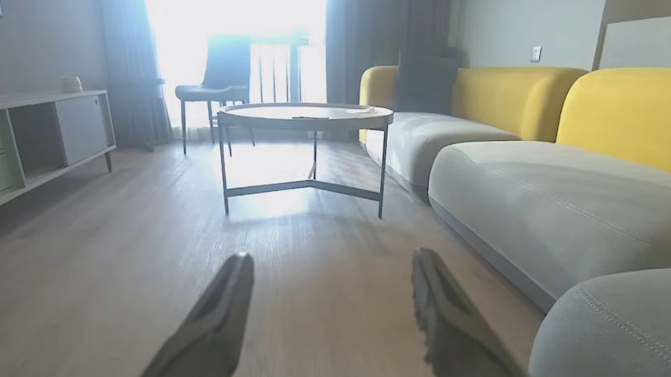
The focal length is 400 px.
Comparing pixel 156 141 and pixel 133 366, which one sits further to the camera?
pixel 156 141

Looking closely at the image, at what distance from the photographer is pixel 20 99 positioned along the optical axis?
6.006 feet

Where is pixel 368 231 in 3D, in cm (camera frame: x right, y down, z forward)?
(13.6, 18.0, 167.7)

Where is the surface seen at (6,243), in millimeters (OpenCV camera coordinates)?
(-1312, 217, 1575)

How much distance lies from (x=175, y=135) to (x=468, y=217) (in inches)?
122.55

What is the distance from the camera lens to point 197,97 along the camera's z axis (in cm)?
320.6

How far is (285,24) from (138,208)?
263.5cm

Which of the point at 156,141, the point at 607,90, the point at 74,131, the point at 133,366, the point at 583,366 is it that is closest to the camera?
the point at 583,366

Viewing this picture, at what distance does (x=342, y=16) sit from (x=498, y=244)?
10.731 ft

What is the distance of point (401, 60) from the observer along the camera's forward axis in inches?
122.19

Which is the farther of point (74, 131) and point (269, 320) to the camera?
point (74, 131)

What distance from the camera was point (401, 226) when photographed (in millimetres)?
1730

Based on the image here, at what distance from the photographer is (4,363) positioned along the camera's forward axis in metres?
0.919

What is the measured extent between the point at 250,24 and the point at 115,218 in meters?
2.673

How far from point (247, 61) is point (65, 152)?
1.969 meters

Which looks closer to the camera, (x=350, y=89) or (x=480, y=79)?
(x=480, y=79)

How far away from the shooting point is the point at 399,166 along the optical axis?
2287 mm

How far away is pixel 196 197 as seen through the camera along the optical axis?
83.72 inches

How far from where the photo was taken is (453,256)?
1.464 m

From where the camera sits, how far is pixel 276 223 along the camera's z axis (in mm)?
1776

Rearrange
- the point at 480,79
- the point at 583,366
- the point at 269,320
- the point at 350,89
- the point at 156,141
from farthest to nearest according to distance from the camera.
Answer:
the point at 350,89, the point at 156,141, the point at 480,79, the point at 269,320, the point at 583,366

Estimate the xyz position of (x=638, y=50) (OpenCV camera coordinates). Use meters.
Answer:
(1.539, -0.705, 2.008)

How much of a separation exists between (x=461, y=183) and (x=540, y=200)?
464 millimetres
